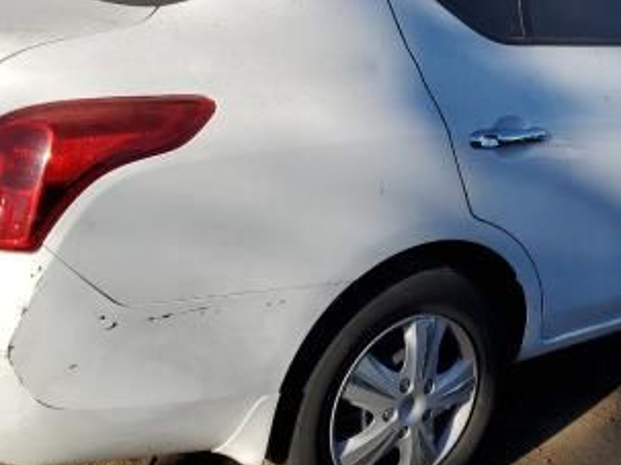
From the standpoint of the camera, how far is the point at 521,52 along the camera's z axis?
2855mm

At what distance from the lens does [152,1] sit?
2590 mm

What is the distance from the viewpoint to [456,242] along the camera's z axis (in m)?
2.75

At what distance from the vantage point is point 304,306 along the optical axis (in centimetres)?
251

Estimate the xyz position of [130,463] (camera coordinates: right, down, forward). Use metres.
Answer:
(-0.47, 0.61, 3.20)

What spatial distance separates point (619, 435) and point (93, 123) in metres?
1.92

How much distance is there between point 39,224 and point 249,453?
0.72m

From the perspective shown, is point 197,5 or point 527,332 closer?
point 197,5

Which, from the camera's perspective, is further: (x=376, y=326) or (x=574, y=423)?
(x=574, y=423)

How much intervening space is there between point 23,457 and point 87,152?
64cm

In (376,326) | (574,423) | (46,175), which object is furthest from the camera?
(574,423)

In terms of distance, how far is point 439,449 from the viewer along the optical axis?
3.00 m

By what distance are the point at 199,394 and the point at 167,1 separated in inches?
33.5

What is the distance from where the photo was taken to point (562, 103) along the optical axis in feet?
9.47

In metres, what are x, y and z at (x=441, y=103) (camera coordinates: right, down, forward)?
(0.30, -0.30, 2.67)

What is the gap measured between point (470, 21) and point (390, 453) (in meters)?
1.08

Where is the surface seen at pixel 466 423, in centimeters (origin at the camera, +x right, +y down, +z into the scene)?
(40, 49, 302)

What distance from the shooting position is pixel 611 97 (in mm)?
2994

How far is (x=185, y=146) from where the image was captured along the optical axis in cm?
234

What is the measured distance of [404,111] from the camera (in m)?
2.61

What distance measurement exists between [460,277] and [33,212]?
104 centimetres

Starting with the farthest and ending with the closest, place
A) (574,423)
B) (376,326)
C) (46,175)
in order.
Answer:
1. (574,423)
2. (376,326)
3. (46,175)

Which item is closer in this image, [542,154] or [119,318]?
[119,318]
